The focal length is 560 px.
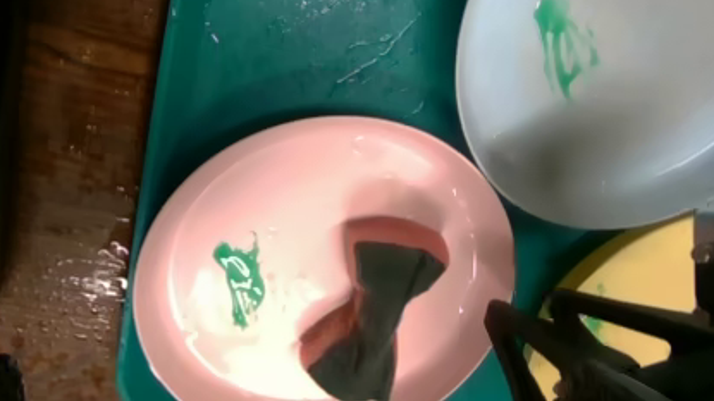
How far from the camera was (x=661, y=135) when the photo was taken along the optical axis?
30.1 centimetres

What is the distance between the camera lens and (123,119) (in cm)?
23.9

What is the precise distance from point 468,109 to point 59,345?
0.235 meters

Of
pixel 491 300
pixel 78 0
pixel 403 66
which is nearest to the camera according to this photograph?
pixel 78 0

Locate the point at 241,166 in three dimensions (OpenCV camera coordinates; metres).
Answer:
(-0.053, -0.016, 0.252)

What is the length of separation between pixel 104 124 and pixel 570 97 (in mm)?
220

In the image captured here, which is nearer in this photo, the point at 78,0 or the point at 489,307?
the point at 78,0

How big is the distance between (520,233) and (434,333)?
72 millimetres

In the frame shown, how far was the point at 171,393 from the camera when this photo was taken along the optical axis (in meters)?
0.293

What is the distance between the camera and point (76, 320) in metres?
0.272

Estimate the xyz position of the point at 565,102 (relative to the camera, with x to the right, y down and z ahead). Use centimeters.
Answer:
(10.0, -4.8, 28.2)

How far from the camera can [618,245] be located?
32.0cm

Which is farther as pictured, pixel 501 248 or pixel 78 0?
pixel 501 248

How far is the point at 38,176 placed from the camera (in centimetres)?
24.0

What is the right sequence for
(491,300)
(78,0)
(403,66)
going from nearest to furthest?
1. (78,0)
2. (403,66)
3. (491,300)

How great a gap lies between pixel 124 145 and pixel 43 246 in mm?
66

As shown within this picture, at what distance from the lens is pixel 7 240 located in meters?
0.248

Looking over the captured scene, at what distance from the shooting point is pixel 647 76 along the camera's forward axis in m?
0.286

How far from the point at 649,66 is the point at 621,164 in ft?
0.164

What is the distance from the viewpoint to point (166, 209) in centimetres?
24.3

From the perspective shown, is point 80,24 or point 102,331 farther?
point 102,331

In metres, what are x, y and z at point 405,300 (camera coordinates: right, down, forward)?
(0.022, 0.047, 0.268)

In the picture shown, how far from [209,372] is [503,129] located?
195 millimetres
